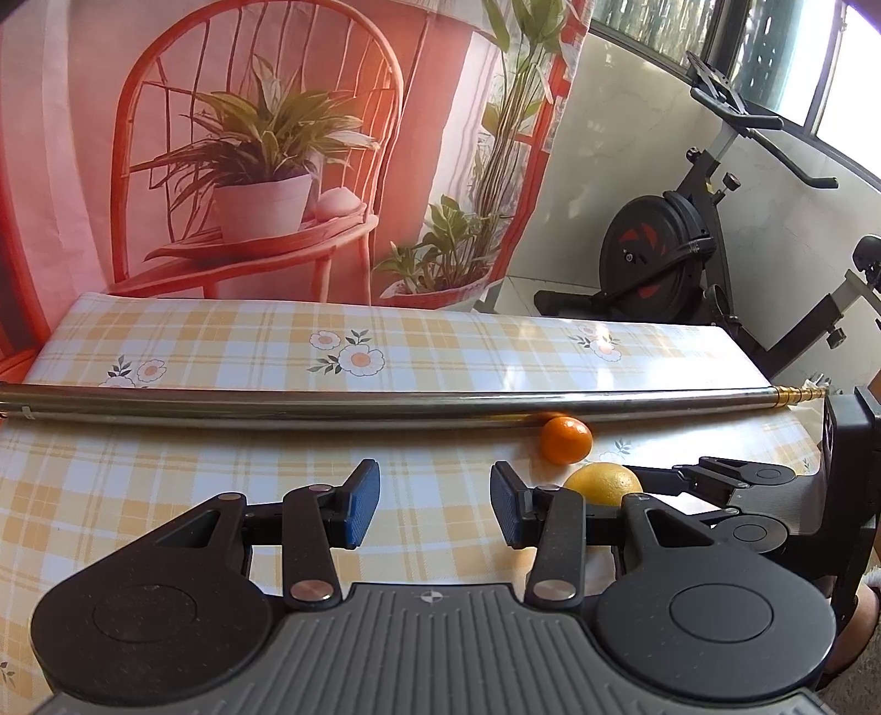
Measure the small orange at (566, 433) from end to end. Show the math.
Actual span: about 3.6 cm
Opposite edges: (566, 416), (566, 464)
Span in the image = 464 - 416 = 48 px
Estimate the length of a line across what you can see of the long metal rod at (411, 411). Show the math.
Actual span: about 2.5 cm
Opposite edges: (411, 392), (411, 429)
Span in the image = 429 - 392 = 37 px
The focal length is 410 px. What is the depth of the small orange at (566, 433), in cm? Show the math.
Distance = focal length * actual span / span in the image = 410 * 3.6 / 48 = 30.8 cm
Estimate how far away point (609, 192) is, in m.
1.336
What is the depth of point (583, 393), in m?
0.325
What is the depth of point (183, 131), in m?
0.332
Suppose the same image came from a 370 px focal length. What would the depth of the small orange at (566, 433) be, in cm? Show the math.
Distance = focal length * actual span / span in the image = 370 * 3.6 / 48 = 27.8 cm
